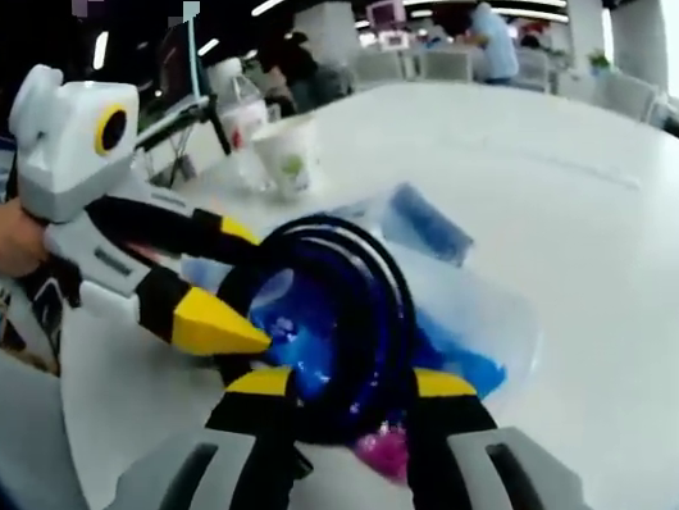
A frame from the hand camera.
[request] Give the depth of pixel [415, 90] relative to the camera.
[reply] 0.695 m
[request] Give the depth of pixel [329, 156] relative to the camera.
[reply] 0.374 m
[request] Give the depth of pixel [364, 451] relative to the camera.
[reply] 0.096 m
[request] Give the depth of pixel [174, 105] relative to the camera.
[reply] 0.527 m
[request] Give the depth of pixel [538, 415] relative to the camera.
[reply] 0.086 m
